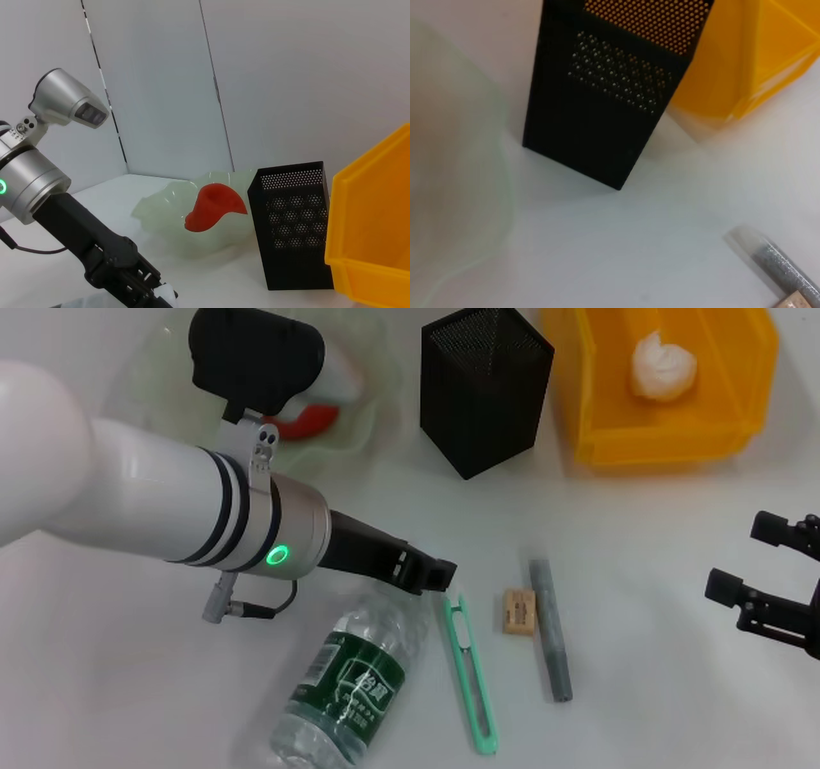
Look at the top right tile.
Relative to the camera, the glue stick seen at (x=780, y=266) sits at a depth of 25 centimeters.
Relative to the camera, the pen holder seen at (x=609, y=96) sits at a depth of 20 centimeters.
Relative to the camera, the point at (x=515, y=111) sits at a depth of 27 centimeters.
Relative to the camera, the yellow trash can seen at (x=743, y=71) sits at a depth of 24 centimeters.
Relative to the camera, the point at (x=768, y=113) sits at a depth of 35 centimeters.
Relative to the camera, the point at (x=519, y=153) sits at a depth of 25 centimeters.
